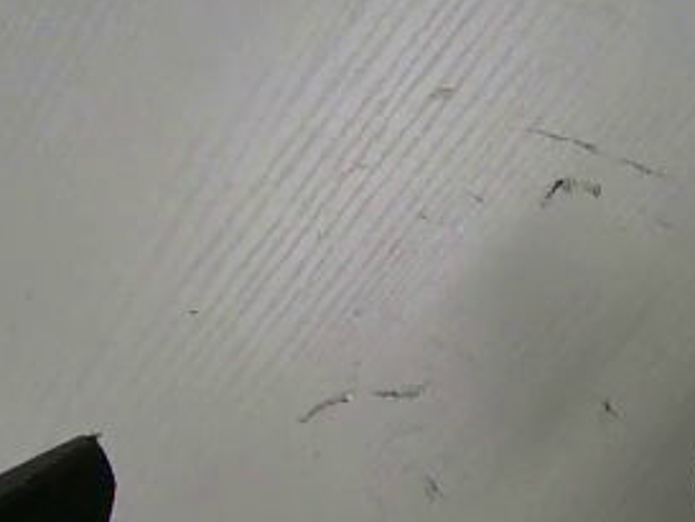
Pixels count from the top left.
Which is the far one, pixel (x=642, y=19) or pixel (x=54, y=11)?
Pixel (x=54, y=11)
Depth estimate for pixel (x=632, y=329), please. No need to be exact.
9 in
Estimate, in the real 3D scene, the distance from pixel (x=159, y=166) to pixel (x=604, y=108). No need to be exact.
5 in
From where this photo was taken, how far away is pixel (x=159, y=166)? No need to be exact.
11 in
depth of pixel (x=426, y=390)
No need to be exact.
10 in
